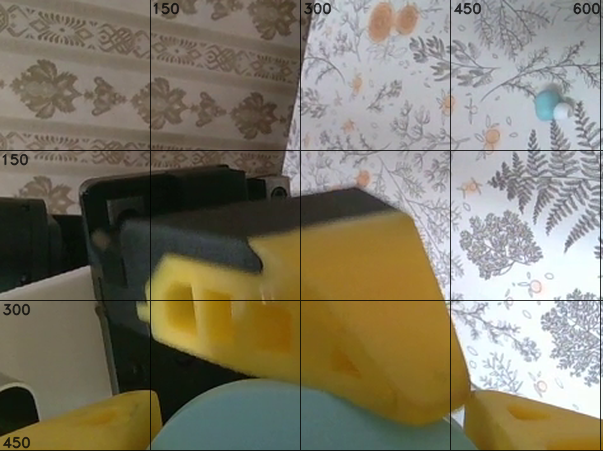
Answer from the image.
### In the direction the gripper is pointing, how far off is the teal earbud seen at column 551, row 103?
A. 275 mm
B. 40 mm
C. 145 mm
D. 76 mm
A

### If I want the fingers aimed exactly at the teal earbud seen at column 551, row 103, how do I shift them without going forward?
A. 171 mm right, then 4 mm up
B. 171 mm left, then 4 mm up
A

